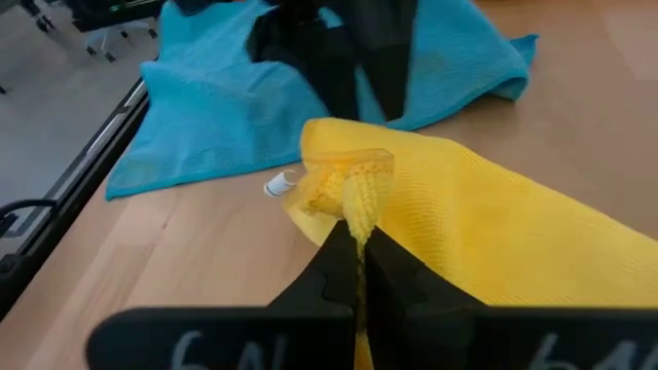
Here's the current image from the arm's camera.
Question: depth from camera for the surface at (588, 111)
Answer: It's about 0.18 m away.

Question: Give me the depth of the surface at (622, 68).
Answer: Maybe 0.19 m.

Question: Is distance camera to the yellow towel near (355, 206) smaller than 0.05 m? Reply YES or NO.
Answer: NO

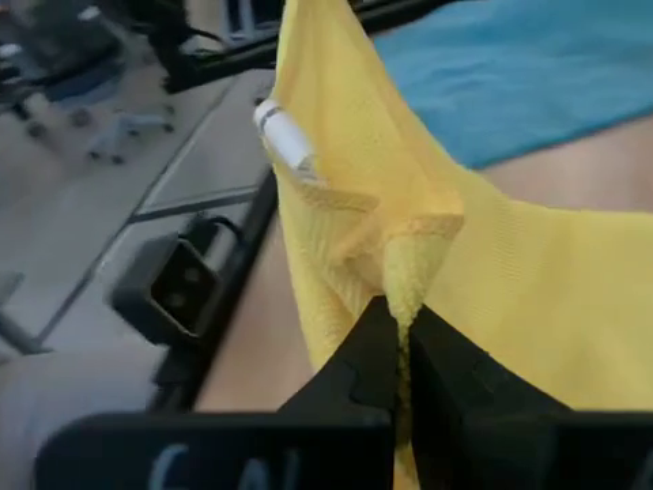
Question: depth from camera for the surface at (0, 259)
Answer: It's about 2.69 m away.

Question: Give me the depth of the small white tag near (285, 136).
Answer: Maybe 0.12 m.

Question: Is distance camera to the surface at (463, 71) smaller than 0.5 m? Reply YES or NO.
Answer: YES

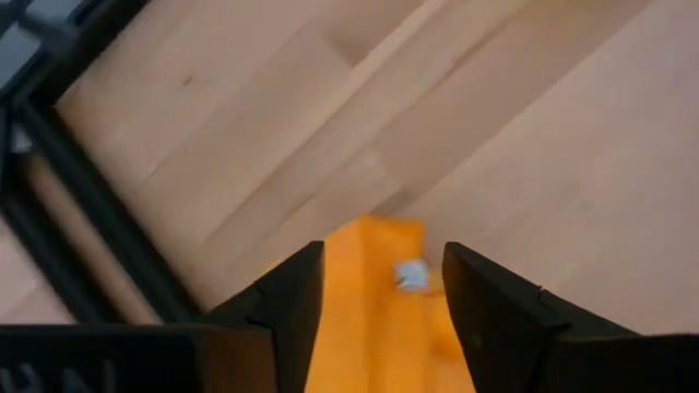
Question: depth from camera for the orange towel near (377, 318)
Answer: It's about 0.21 m away.

Question: Give me the depth of the surface at (641, 251).
Answer: Maybe 0.20 m.

Question: Is distance camera to the surface at (388, 334) smaller than 0.46 m? Reply YES or NO.
Answer: YES

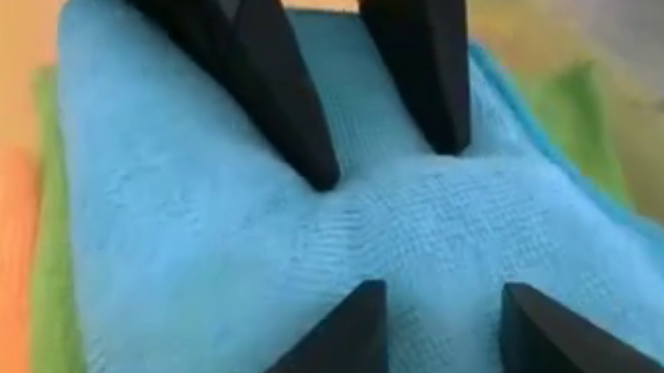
Question: depth from camera for the surface at (115, 302)
Answer: It's about 0.11 m away.

Question: Give me the depth of the surface at (199, 370).
Answer: Maybe 0.10 m.

Question: Is distance camera to the surface at (456, 32) smaller than 0.096 m? Reply YES or NO.
Answer: NO

